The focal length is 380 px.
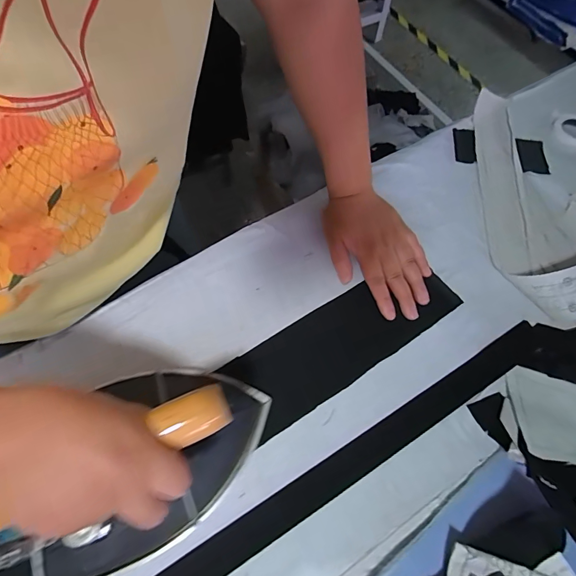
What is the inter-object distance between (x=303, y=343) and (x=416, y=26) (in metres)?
2.35

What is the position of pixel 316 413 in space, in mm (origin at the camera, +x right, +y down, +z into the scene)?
(27, 119, 380)

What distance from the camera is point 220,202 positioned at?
1.38 meters

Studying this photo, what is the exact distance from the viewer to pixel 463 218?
462 millimetres

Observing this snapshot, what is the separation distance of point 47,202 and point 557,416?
1.471 feet

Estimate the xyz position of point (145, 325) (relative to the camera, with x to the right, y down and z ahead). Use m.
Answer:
(-0.151, 0.039, 0.413)

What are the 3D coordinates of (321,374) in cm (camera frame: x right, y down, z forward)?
(3.4, 8.6, 39.3)

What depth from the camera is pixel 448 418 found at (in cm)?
37.9

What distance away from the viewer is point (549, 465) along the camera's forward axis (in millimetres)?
331

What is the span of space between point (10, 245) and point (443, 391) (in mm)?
425

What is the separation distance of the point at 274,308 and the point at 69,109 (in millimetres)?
278

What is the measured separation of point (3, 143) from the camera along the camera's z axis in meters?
0.17

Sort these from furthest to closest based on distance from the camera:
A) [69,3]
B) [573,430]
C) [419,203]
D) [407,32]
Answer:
[407,32] → [419,203] → [573,430] → [69,3]

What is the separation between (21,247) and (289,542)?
0.31 m

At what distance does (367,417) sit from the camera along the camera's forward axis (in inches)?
14.89

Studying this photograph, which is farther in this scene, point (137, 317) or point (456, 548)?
point (137, 317)

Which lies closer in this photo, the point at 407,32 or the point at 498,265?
the point at 498,265

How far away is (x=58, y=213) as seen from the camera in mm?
228

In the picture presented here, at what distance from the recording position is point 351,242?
16.84 inches

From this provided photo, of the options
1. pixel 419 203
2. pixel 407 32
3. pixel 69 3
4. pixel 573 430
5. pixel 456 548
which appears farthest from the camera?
pixel 407 32

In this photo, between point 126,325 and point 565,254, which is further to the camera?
point 565,254

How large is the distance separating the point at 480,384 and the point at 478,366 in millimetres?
18

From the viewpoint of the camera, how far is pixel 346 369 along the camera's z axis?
394mm
